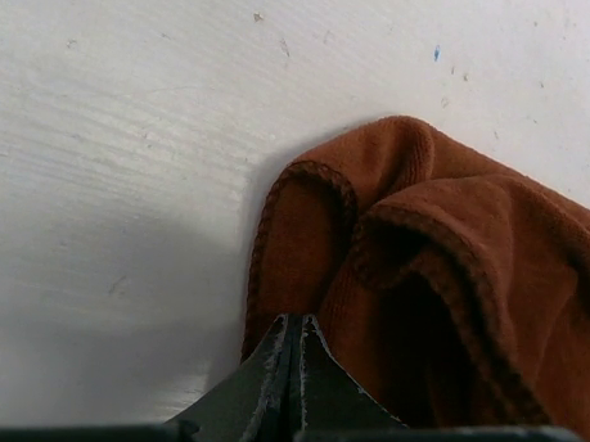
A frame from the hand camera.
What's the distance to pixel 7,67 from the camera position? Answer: Looks like 5.0 inches.
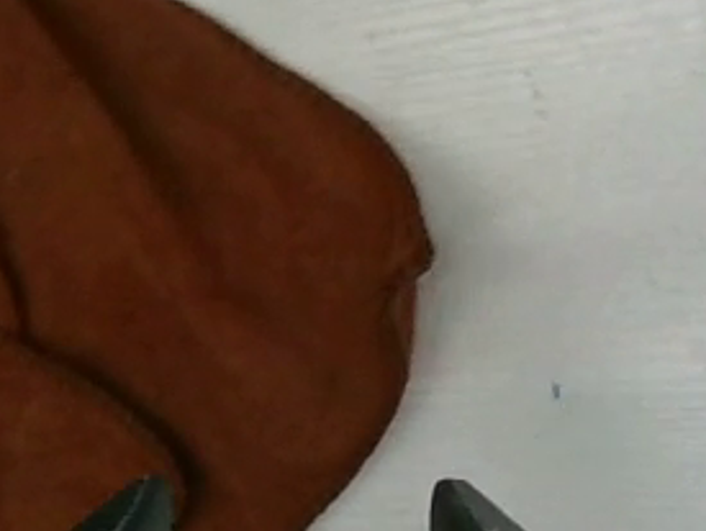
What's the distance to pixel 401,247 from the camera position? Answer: Looks like 10.5 inches.
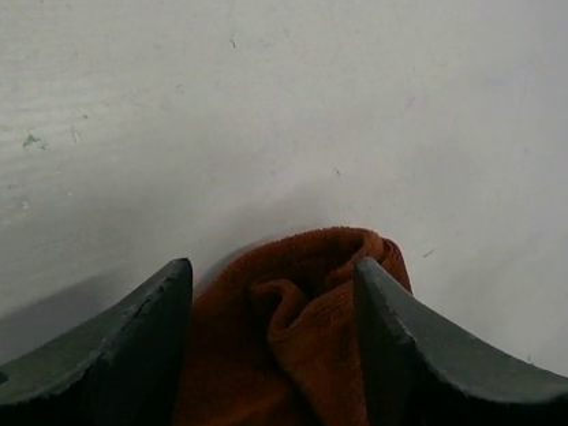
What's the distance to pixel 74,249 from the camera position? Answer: Looks like 6.4 inches.
